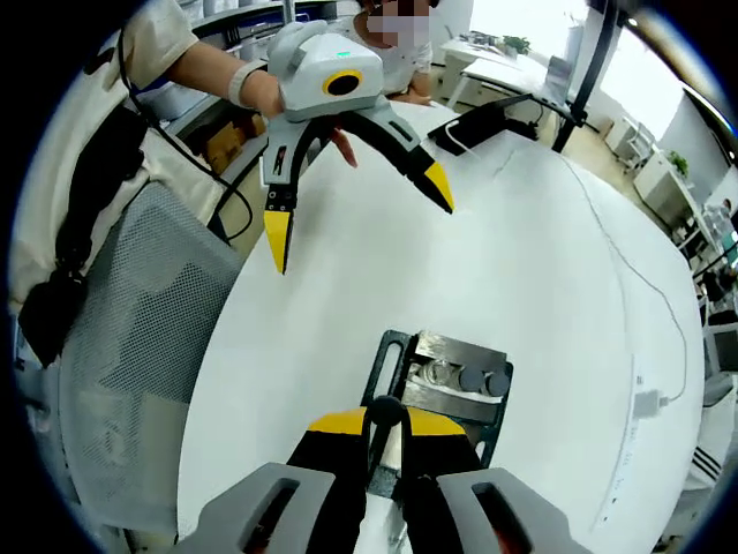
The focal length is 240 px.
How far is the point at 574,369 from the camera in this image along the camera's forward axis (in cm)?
21.6

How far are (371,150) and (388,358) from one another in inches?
12.51

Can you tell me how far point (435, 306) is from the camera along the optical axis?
245 millimetres

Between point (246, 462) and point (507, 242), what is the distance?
1.295ft

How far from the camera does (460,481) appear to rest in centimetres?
4.9

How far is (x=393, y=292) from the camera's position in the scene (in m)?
0.250

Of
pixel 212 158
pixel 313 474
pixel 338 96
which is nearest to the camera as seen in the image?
pixel 313 474

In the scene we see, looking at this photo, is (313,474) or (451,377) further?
(451,377)

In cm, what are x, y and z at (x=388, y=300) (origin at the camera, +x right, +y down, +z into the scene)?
(0.8, 0.8, 24.7)

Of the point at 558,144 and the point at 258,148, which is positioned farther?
the point at 258,148

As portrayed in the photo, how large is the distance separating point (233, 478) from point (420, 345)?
0.241 meters

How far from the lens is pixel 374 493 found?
0.154 m

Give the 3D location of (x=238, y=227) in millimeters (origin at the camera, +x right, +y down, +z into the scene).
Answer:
(-830, -375, 1220)

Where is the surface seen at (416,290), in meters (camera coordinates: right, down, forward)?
(0.038, -0.002, 0.252)

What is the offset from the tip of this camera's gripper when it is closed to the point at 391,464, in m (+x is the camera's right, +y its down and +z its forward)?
(0.005, 0.079, 0.039)

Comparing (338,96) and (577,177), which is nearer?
(338,96)

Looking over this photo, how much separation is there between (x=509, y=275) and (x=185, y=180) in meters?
0.392

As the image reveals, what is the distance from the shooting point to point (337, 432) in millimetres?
78

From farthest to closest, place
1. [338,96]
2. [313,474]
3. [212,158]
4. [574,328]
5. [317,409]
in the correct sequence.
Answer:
[212,158]
[574,328]
[317,409]
[338,96]
[313,474]

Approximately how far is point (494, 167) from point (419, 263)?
0.809ft

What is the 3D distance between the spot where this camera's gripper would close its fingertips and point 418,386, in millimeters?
54

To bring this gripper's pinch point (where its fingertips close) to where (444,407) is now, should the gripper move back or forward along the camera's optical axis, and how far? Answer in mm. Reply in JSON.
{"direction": "forward", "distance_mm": 40}

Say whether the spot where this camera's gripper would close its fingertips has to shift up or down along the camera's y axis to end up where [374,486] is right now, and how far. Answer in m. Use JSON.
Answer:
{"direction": "down", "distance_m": 0.099}

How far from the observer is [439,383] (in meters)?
0.170

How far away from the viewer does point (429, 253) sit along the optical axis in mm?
270

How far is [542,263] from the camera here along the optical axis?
27.0 centimetres

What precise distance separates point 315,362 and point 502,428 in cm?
19.7
